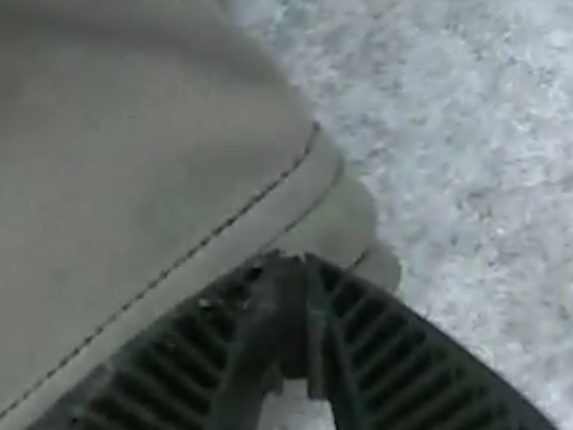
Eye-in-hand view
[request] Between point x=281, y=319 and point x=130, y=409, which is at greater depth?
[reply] point x=281, y=319
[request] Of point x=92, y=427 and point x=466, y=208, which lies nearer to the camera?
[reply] point x=92, y=427
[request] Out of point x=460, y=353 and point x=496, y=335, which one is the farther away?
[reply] point x=496, y=335
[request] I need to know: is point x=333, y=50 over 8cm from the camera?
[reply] yes
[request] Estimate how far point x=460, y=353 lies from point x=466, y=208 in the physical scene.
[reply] 5.8cm
